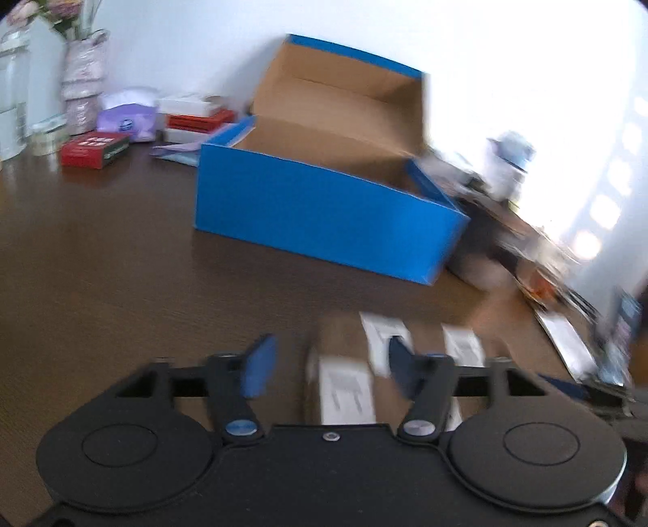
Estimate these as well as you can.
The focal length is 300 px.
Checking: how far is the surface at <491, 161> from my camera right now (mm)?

The camera is 654 millimetres from the surface at <491, 161>.

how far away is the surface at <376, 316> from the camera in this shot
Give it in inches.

I'd estimate 11.8 inches.

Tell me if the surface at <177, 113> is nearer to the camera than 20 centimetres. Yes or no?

no

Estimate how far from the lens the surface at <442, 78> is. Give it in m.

Close to 0.544 metres.

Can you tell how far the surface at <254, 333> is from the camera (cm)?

It's 23.8 centimetres away.

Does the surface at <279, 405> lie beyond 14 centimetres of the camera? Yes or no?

yes

